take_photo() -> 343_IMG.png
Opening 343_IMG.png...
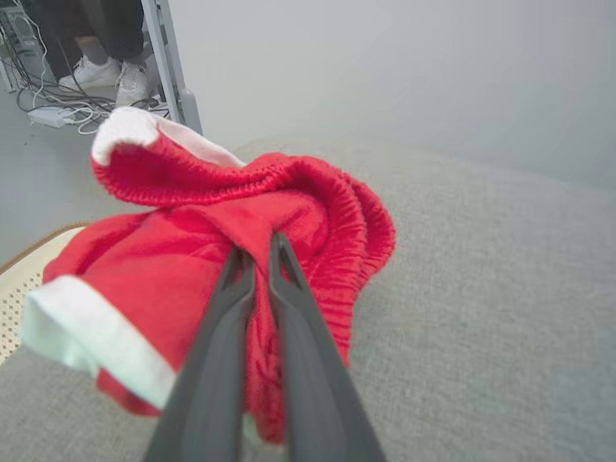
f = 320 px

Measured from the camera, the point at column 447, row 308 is 0.18m away.
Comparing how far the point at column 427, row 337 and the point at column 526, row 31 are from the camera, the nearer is the point at column 427, row 337.
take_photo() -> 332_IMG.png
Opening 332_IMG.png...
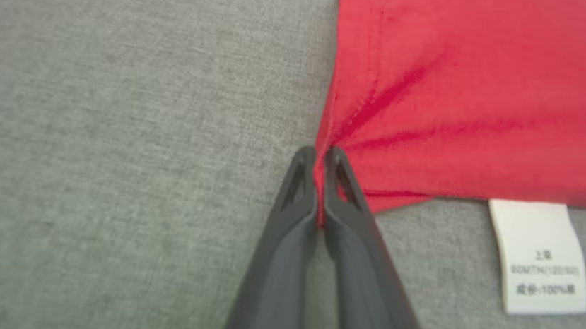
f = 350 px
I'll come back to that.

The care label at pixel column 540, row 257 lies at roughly 0.09m from the camera.
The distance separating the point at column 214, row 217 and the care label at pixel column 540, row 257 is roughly 0.09m.
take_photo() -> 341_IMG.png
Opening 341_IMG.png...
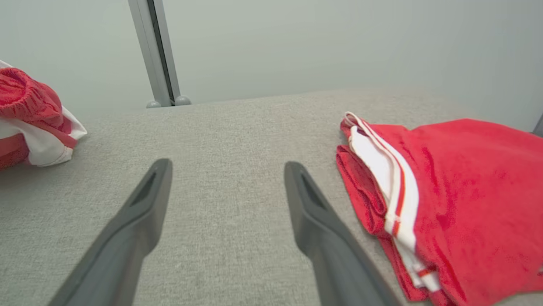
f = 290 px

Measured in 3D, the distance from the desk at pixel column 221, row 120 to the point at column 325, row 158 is 0.14m.
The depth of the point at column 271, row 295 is 0.17m.
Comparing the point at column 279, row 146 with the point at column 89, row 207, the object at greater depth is the point at column 279, row 146.
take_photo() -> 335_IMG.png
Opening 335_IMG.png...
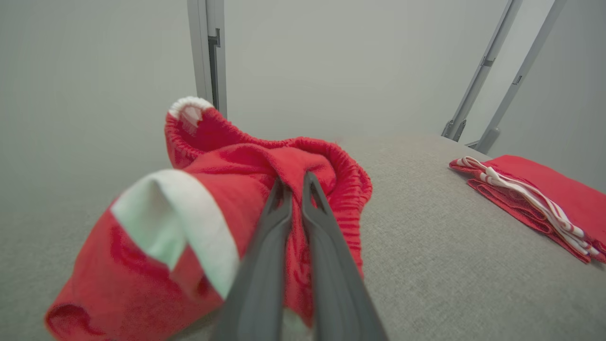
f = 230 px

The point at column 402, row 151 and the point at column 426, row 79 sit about 0.59m from each other.
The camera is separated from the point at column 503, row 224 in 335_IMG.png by 0.27m.
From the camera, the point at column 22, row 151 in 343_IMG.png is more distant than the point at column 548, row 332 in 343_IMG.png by 0.78m.
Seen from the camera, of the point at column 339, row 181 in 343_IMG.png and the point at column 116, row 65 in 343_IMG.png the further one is the point at column 116, row 65 in 343_IMG.png.
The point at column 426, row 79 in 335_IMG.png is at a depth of 0.84m.
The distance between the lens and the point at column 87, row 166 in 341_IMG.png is 0.26m.
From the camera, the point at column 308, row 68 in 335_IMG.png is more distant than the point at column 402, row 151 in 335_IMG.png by 0.19m.
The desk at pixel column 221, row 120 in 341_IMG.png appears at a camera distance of 0.34m.
